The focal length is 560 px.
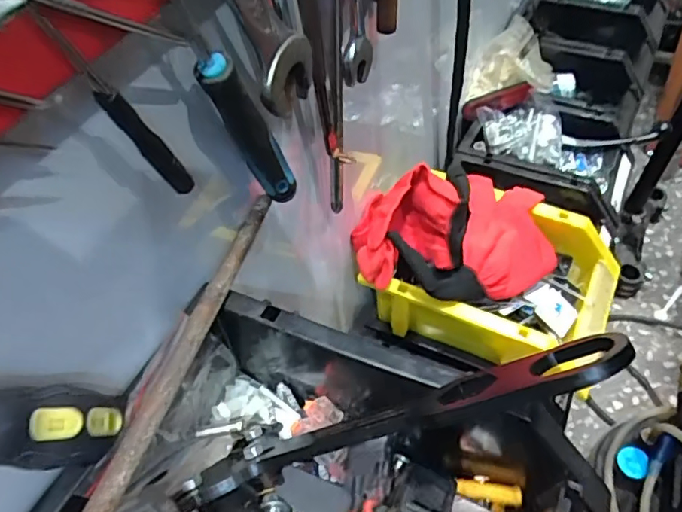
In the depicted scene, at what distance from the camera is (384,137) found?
25.84 inches

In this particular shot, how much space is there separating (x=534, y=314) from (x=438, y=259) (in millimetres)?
88

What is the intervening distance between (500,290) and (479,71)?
1.160ft

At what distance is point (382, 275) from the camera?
0.395 metres

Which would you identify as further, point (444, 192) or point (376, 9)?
point (444, 192)

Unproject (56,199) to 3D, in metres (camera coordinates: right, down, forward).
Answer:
(-0.082, -0.016, 0.160)

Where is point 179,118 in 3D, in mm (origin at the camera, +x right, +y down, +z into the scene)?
(-57, -49, 198)

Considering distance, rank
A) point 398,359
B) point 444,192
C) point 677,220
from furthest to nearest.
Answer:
point 677,220
point 444,192
point 398,359

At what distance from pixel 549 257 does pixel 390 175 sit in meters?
0.272

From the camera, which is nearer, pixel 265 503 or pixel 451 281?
pixel 265 503

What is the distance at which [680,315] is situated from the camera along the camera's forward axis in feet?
2.963

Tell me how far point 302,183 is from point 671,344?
2.593 feet

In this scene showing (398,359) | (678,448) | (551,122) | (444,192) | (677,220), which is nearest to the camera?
(398,359)

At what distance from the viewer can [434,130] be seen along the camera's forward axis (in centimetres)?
64.6

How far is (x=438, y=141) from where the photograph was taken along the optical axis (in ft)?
2.121

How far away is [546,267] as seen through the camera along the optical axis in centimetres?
42.0

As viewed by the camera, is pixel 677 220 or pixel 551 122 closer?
pixel 551 122

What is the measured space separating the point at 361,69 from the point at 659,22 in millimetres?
807

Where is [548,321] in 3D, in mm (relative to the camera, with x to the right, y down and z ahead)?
(158, 50, 424)

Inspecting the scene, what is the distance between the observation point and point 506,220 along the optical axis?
0.421 meters

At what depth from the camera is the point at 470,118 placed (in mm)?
635

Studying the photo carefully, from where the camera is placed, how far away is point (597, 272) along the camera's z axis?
0.442 m

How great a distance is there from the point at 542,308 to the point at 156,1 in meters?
0.360
